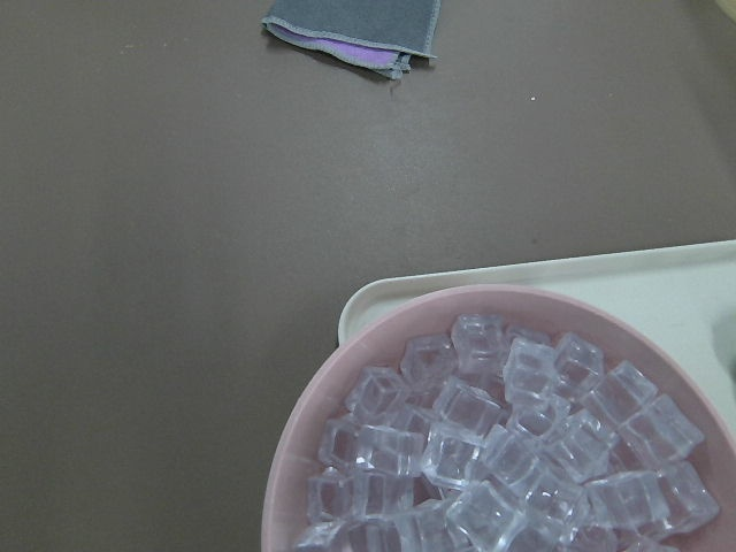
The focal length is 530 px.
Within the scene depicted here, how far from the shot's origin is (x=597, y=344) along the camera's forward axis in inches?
9.89

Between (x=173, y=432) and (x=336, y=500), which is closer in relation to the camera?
(x=336, y=500)

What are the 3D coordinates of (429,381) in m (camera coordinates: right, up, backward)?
(0.030, -0.053, -0.265)

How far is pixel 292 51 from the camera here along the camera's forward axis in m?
0.419

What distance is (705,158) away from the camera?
394mm

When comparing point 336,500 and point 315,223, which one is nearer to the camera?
point 336,500

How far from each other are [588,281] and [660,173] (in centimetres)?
11.0

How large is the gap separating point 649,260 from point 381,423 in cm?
22.3

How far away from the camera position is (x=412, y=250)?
1.178ft

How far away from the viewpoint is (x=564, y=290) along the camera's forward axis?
34.8 cm

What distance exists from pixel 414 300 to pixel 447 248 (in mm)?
123

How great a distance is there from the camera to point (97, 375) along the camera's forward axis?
322 millimetres

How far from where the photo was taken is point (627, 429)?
241mm

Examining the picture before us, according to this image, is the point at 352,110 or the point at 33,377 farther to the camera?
the point at 352,110

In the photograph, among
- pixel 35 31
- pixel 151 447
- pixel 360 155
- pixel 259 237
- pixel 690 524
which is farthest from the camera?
pixel 35 31

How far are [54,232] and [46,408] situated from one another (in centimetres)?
11.7

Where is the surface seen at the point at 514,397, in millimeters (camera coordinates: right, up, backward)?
(68, -57, -248)

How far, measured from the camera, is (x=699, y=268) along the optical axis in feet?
1.172

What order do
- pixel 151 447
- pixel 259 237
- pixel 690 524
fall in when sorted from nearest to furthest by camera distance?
pixel 690 524
pixel 151 447
pixel 259 237

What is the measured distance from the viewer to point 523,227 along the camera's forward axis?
0.368 meters

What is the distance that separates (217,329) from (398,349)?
133 mm

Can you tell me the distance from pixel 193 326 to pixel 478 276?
0.185 m

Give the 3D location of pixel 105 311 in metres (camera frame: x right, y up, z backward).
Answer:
(-0.168, -0.023, -0.337)
